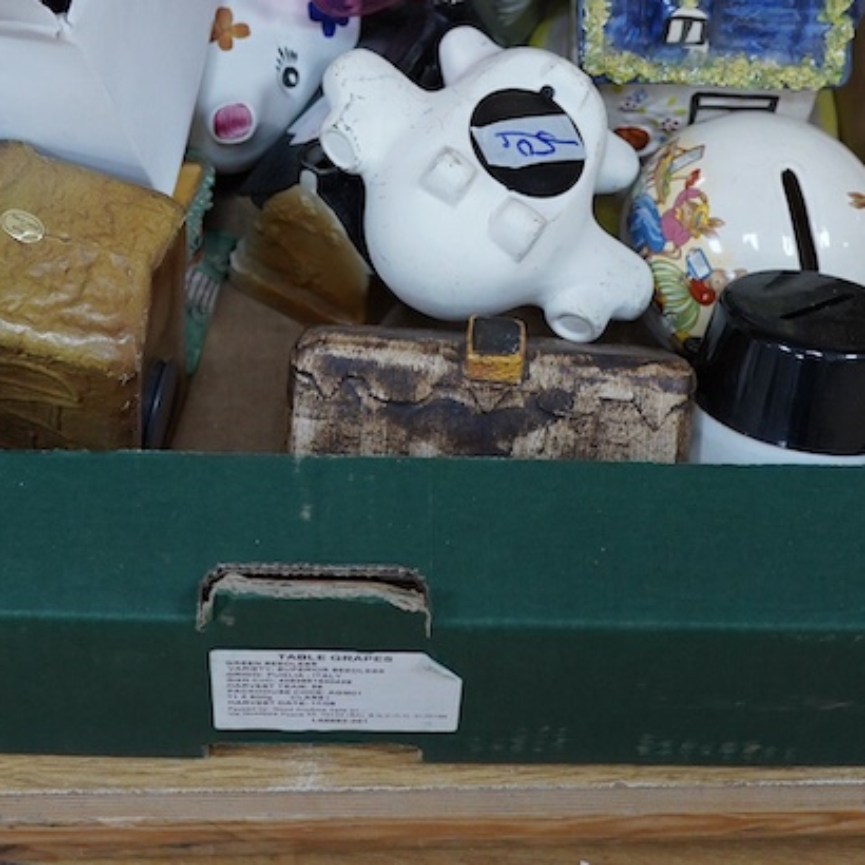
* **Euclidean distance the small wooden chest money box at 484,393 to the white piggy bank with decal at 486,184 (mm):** 76
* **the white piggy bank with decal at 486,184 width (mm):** 99
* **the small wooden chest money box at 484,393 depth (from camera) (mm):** 1041
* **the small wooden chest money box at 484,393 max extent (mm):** 132
